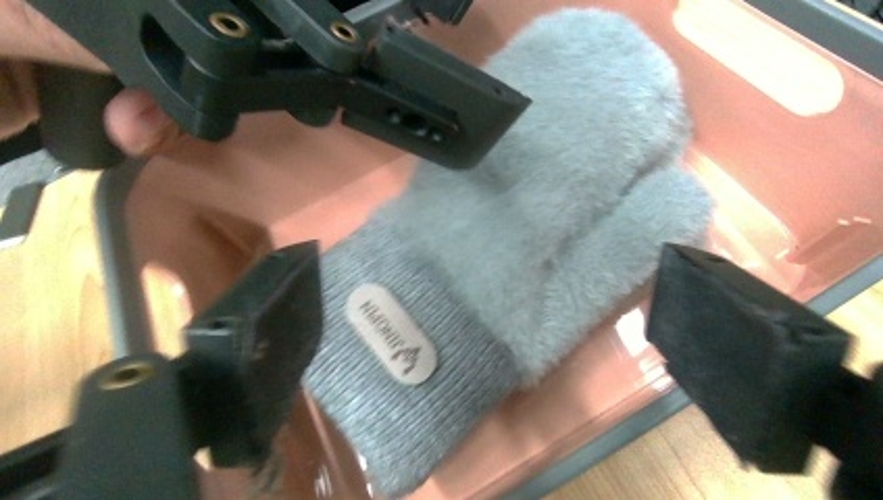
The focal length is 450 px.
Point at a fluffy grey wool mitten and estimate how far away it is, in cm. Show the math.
Position in the image: (492, 265)
Edge pixels: (429, 165), (580, 339)
Span in pixels = √((580 - 429)² + (339 - 165)²) = 230 px
Actual span ≈ 8.6 cm
Distance from the camera = focal length × actual span / span in pixels = 450 × 8.6 / 230 = 16.8 cm
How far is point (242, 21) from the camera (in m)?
0.080
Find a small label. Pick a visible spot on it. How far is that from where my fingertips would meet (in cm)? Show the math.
Where the fingertips would meet: pixel (476, 276), depth ≈ 11.2 cm
Small label: pixel (400, 344), depth ≈ 14.8 cm
Ahead = object depth - fingertip depth = 14.8 - 11.2 = 3.6 cm
Right of the fingertips ≈ -2.2 cm
Down from the fingertips ≈ 2.5 cm
Straight-line distance = √(ahead² + right² + down²) = √(3.6² + (-2.2)² + 2.5²) = 4.9 cm
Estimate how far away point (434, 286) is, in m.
0.156
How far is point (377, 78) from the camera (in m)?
0.097
